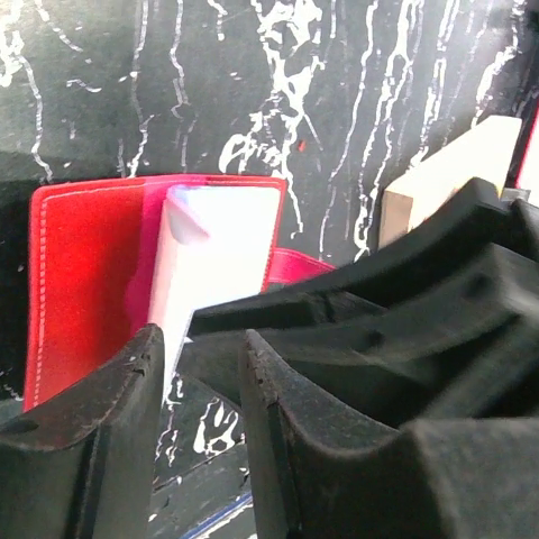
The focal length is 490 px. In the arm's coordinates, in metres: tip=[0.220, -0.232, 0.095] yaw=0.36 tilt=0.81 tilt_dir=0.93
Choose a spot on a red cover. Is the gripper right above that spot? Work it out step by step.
Red cover: pixel (94, 218)
Where the gripper would land: (83, 257)
Gap right in the image ~ 0.008 m
Gap up in the image ~ 0.014 m
Image right, in the arm's axes = (cos(yaw), sin(yaw)) = (cos(0.36), sin(0.36)) = (0.936, 0.352)
Image up, in the arm's axes = (-sin(yaw), cos(yaw)) = (-0.352, 0.936)
Move = gap right * image right + gap up * image up = 0.008 * (0.936, 0.352) + 0.014 * (-0.352, 0.936) = (0.003, 0.016) m
Goal = tip + move = (0.220, -0.232) + (0.003, 0.016) = (0.223, -0.216) m
Distance to move = sqrt(0.003**2 + 0.016**2) = 0.016 m
Lined up (within 0.02 m)? 0.016 < 0.02, so yes
